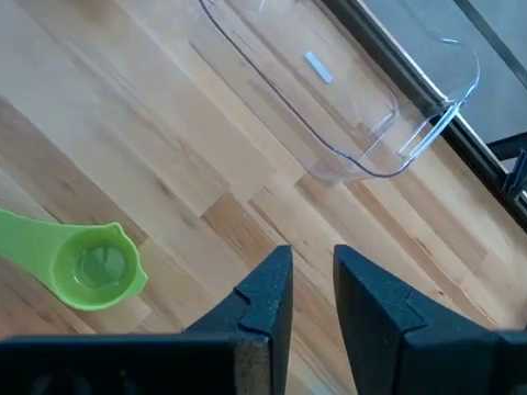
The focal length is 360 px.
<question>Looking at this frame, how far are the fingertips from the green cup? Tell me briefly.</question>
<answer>Around 27.0cm, I'd say.</answer>
